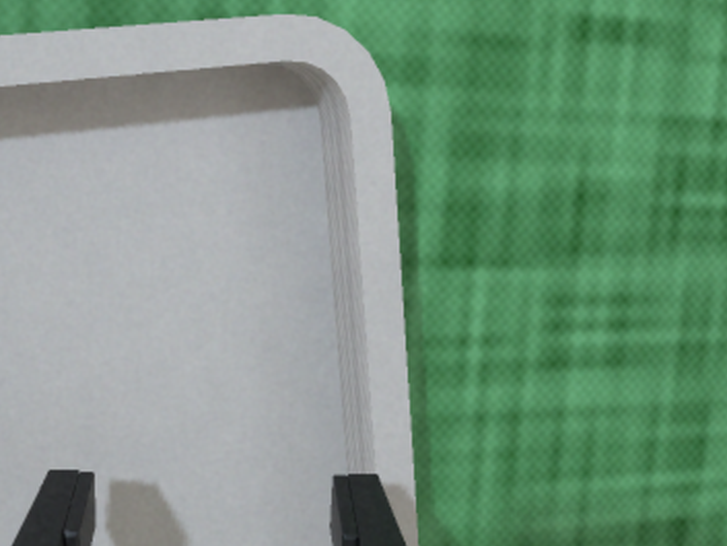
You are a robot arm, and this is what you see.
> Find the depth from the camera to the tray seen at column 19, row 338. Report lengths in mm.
152 mm
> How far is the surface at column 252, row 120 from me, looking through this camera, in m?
0.162 m
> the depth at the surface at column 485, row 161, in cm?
18.5 cm
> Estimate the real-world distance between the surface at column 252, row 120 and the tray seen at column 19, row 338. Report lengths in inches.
2.1 in
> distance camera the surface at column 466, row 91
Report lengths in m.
0.181 m
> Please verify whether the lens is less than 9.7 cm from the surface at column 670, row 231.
No
